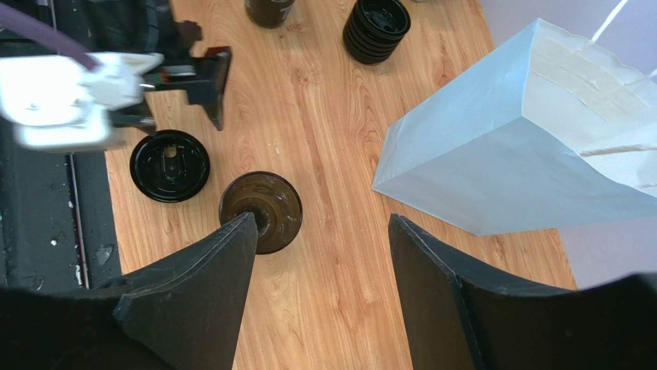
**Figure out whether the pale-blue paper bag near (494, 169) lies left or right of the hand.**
The pale-blue paper bag near (494, 169)? right.

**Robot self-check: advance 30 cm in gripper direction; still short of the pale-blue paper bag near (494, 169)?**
No.

